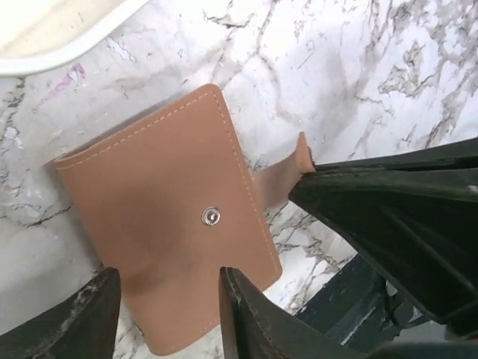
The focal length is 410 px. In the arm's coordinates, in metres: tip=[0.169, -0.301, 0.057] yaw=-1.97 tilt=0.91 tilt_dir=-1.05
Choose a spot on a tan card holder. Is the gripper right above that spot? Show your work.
Tan card holder: at (169, 196)
Going straight down, the gripper lands at: (132, 259)
Offset right in the picture: about 0.014 m
Offset up in the picture: about 0.026 m
Picture right, in the arm's axes = (cos(yaw), sin(yaw)) = (cos(-1.97), sin(-1.97)) = (-0.389, -0.921)
Picture up, in the arm's axes = (-sin(yaw), cos(yaw)) = (0.921, -0.389)
Move = offset right * picture right + offset up * picture up = 0.014 * (-0.389, -0.921) + 0.026 * (0.921, -0.389) = (0.018, -0.023) m
Goal = tip + move = (0.169, -0.301) + (0.018, -0.023) = (0.187, -0.324) m
Distance to move = sqrt(0.018^2 + (-0.023)^2) = 0.029 m
Lined up (within 0.02 m)? 0.029 >= 0.02, so no
